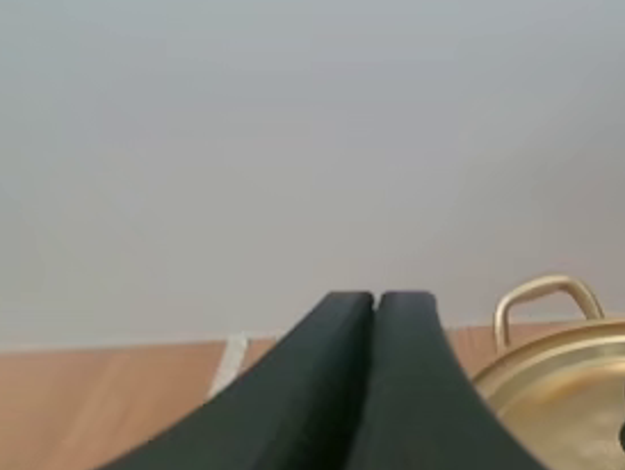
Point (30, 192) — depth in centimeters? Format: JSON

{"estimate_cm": 55.0}

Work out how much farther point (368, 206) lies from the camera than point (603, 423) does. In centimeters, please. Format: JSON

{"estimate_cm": 17.6}

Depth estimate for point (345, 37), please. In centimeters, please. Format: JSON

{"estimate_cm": 47.3}

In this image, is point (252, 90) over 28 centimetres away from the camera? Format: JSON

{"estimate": true}

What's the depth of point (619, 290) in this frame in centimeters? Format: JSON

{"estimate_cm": 52.4}

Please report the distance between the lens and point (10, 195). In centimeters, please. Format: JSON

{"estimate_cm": 55.2}

